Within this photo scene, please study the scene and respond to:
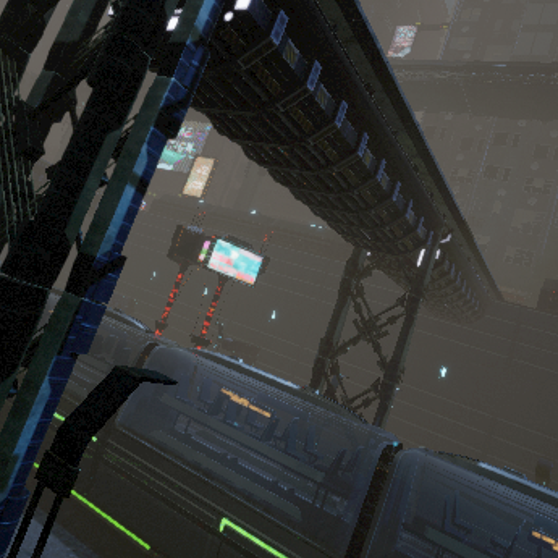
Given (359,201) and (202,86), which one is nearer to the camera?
(202,86)

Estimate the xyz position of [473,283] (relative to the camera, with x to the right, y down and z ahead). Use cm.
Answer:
(911, 14, 2406)

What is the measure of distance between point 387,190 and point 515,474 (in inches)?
290

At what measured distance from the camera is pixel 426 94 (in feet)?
121

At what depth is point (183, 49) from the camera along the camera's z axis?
6551 millimetres

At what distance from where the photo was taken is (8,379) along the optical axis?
581 centimetres

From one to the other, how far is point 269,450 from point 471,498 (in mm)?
18025

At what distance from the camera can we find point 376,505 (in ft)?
44.3

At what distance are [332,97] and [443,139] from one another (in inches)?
1422

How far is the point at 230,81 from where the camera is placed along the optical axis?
8.65 m

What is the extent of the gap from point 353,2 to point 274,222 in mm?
30007

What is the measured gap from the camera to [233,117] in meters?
10.1

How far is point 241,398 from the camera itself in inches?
583

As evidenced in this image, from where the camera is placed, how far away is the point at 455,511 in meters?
13.0

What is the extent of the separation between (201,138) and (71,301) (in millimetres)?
54068

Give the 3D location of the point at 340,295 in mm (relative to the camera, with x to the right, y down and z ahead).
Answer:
(2260, 508, 18858)

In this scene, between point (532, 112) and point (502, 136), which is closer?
point (532, 112)

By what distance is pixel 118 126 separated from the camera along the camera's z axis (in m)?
6.07

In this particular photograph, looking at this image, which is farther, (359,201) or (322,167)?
(359,201)

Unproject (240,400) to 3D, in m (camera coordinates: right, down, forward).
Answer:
(-1.05, 3.30, 14.82)

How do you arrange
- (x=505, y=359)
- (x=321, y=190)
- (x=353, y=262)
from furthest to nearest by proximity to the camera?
(x=505, y=359) > (x=353, y=262) > (x=321, y=190)

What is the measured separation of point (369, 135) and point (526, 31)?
3965cm

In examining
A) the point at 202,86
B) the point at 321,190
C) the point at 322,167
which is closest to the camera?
the point at 202,86
